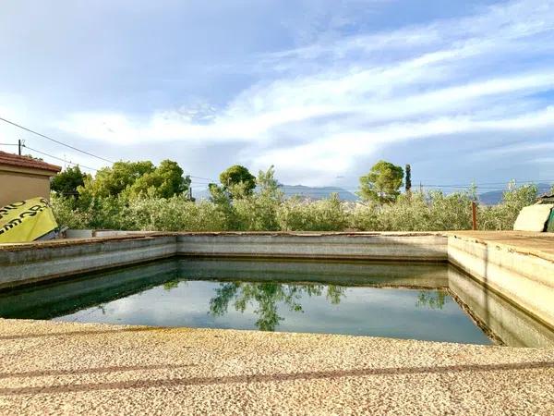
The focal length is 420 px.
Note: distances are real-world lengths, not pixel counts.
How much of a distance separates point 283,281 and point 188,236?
548cm

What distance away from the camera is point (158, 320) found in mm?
7230

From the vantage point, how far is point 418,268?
12727 mm

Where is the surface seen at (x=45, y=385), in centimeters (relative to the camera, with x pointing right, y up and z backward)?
(-161, -123, -290)

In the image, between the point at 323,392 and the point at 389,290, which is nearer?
the point at 323,392

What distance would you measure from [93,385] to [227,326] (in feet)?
12.9

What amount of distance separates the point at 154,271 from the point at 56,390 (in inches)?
401

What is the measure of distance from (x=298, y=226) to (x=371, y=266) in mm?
6002

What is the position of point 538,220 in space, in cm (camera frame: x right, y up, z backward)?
(837, -40, -1330)

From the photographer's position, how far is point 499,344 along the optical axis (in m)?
5.93

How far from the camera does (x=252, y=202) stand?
750 inches

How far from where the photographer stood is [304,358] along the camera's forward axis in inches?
133

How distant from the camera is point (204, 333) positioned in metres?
4.20

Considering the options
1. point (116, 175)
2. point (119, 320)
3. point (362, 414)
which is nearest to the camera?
point (362, 414)

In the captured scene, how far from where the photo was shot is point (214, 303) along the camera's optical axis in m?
8.78

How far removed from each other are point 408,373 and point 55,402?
7.77ft

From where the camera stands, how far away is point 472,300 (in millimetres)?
8695

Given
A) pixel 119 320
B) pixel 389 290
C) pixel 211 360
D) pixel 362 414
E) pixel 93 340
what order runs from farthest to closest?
1. pixel 389 290
2. pixel 119 320
3. pixel 93 340
4. pixel 211 360
5. pixel 362 414

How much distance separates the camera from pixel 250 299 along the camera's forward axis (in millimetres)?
9344

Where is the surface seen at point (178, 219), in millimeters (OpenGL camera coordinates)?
(-4457, -523, -18844)

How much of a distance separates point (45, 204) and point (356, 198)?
25.3m

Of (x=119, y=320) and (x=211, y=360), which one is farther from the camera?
(x=119, y=320)

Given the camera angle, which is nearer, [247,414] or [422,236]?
[247,414]
